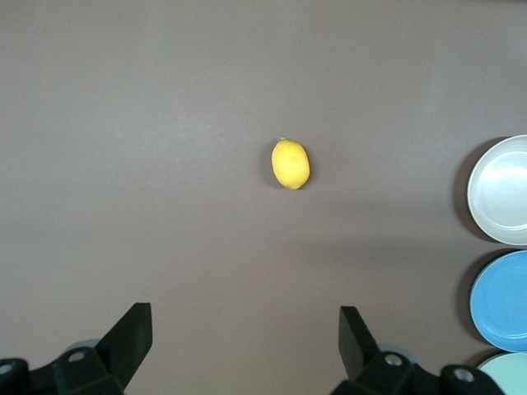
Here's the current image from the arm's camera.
Input: Could you tell me the width of the lemon @ (290, 163)? I need it in centimeters.
Output: 6.3
Input: How far does the beige plate @ (500, 192) lie from the point of view of this shot? I need it in centimeters.
Output: 57.9
Input: Straight-line distance, the lemon @ (290, 163) to the beige plate @ (500, 192)? I need it in centimeters.
Output: 39.3
